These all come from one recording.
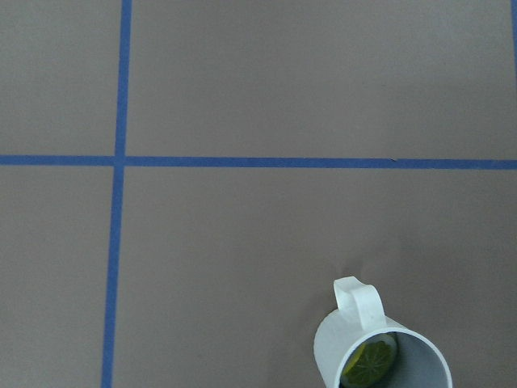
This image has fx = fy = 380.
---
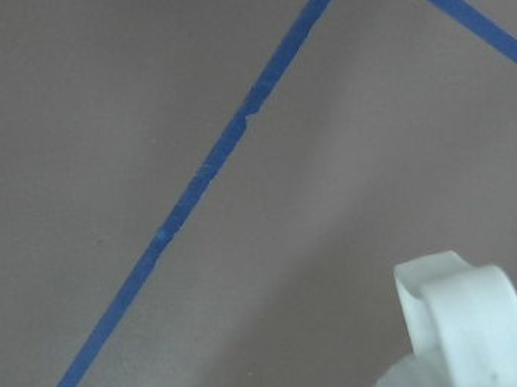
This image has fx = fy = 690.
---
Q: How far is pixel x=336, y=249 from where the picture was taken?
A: From the viewpoint of this photo, pixel x=336, y=249 is 39.7 cm away.
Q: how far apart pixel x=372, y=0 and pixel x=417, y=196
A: The Euclidean distance from pixel x=372, y=0 to pixel x=417, y=196 measures 11.5 cm.
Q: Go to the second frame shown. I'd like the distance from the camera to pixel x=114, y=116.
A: The distance from the camera to pixel x=114, y=116 is 34.8 cm.
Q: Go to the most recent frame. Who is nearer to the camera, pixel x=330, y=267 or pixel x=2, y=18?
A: When pixel x=330, y=267 and pixel x=2, y=18 are compared by distance to the camera, the closer is pixel x=2, y=18.
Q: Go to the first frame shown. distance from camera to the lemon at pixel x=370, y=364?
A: The picture puts the lemon at pixel x=370, y=364 at a depth of 32.5 cm.
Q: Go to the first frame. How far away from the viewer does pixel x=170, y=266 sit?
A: The distance from the camera to pixel x=170, y=266 is 35.3 cm.
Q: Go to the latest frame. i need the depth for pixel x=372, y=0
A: Pixel x=372, y=0 sits 33.6 cm from the camera.
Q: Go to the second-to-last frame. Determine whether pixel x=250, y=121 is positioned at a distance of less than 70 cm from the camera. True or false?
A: true
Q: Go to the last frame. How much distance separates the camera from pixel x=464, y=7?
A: Seen from the camera, pixel x=464, y=7 lies at a depth of 34.2 cm.
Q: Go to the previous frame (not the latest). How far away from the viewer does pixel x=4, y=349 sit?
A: Pixel x=4, y=349 appears at a camera distance of 34.1 cm.
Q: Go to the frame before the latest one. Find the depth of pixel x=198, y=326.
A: Along the camera's viewing axis, pixel x=198, y=326 is 34.9 cm out.
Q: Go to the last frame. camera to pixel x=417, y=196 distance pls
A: Relative to the camera, pixel x=417, y=196 sits at a depth of 38.8 cm.
